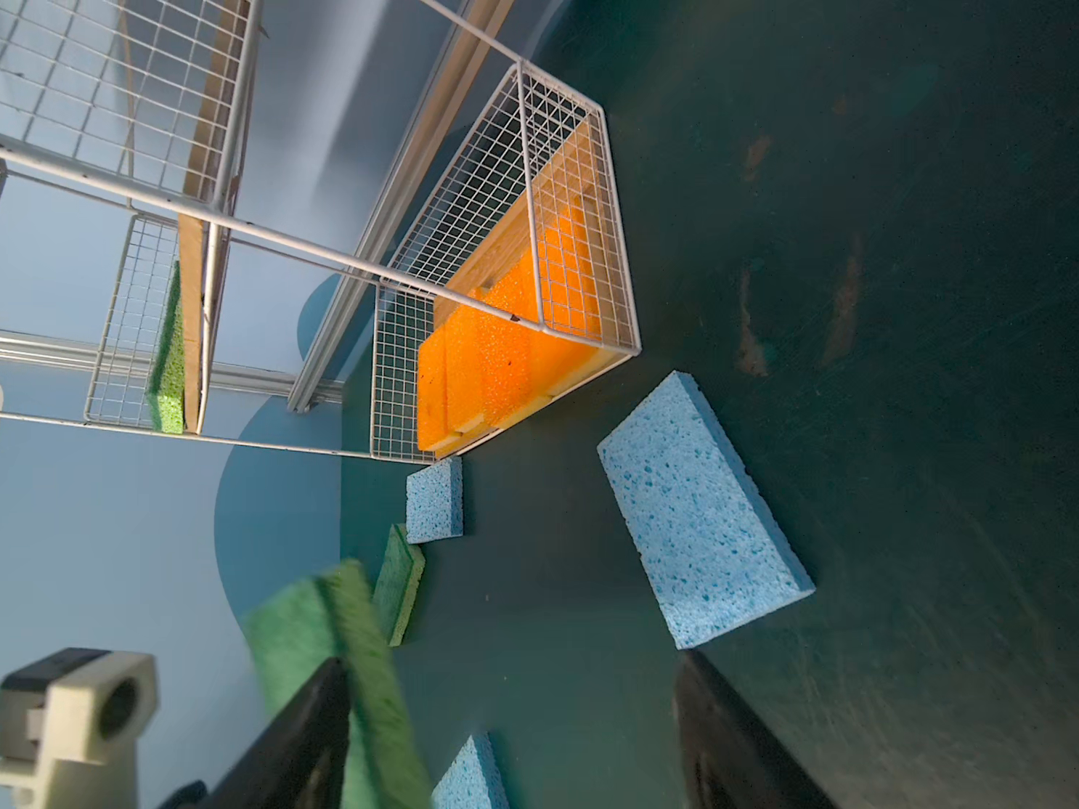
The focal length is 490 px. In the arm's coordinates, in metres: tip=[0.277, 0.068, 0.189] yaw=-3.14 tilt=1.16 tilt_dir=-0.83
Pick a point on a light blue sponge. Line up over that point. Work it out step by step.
Light blue sponge: at (436, 485)
Going straight down, the gripper lands at: (897, 630)
Offset right in the image ≈ -0.388 m
Offset up in the image ≈ 0.099 m
Image right, in the arm's axes = (cos(yaw), sin(yaw)) = (cos(-3.14), sin(-3.14)) = (-1.000, -0.002)
Image up, in the arm's axes = (-sin(yaw), cos(yaw)) = (0.002, -1.000)
Move = offset right × image right + offset up × image up = -0.388 × (-1.000, -0.002) + 0.099 × (0.002, -1.000) = (0.388, -0.098) m
Goal = tip + move = (0.277, 0.068) + (0.388, -0.098) = (0.665, -0.030) m
Length of the move = √(0.388² + (-0.098)²) = 0.400 m
Lined up before moving (within 0.02 m)? 0.400 ≥ 0.02, so no
